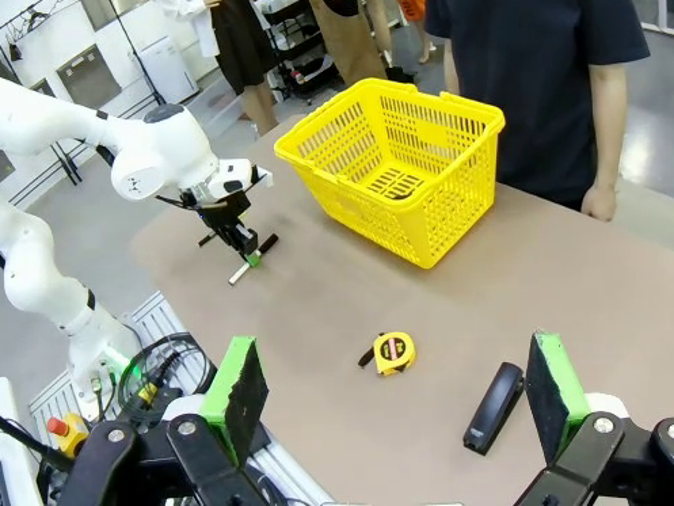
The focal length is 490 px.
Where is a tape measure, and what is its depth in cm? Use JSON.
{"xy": [392, 350], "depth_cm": 68.6}
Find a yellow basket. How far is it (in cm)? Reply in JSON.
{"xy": [398, 160], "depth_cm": 103.1}
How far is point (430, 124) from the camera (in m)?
0.897
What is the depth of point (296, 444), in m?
0.625
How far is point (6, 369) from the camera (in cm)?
214.3
